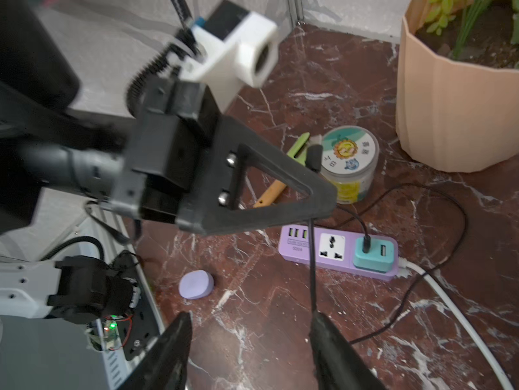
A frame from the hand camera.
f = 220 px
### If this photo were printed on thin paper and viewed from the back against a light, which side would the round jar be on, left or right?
left

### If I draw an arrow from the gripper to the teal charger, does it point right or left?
right

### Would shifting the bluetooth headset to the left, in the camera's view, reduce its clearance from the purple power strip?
no

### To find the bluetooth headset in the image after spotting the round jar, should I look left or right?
left

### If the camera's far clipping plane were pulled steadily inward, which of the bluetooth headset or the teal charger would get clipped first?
the bluetooth headset

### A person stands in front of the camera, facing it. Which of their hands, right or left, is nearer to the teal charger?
left

